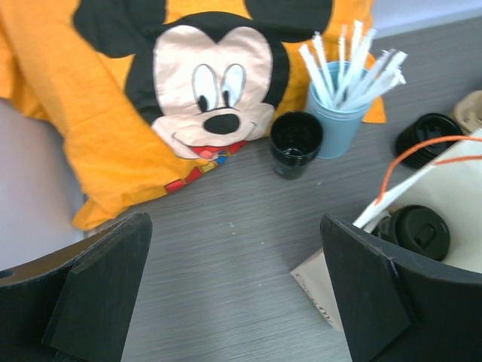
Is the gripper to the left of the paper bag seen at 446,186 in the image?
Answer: Yes.
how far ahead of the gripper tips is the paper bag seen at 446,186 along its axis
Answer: 15.1 centimeters more.
